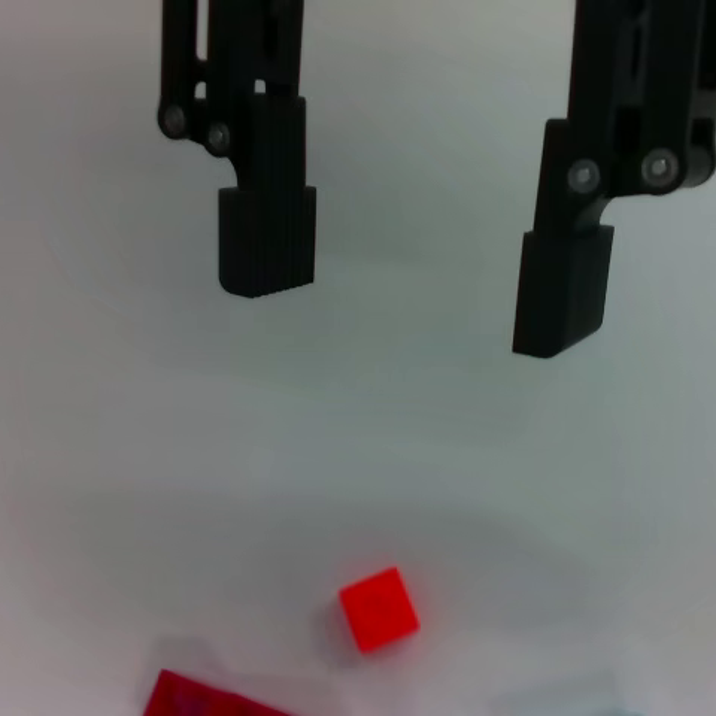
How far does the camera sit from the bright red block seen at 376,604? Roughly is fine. Around 22cm.
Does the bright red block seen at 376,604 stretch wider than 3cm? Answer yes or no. No.
